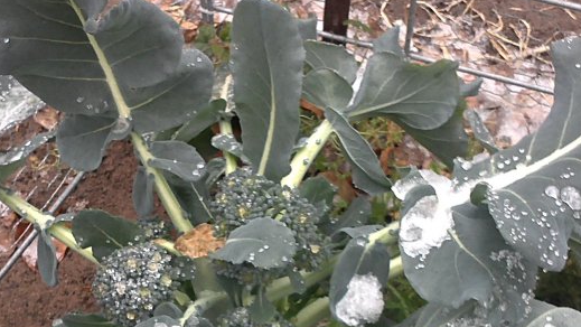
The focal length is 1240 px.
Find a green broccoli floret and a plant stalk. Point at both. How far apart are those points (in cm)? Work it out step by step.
Green broccoli floret: at (274, 205), depth ≈ 95.0 cm
Plant stalk: at (140, 140), depth ≈ 99.7 cm
Offset across the image ≈ 12.2 cm
Depth offset = 99.7 - 95.0 = 4.7 cm
Distance = √(offset across the image² + depth offset²) = √(12.2² + 4.7²) = 13.1 cm
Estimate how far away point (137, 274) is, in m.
0.936
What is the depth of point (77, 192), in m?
1.406
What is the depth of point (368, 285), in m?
0.939
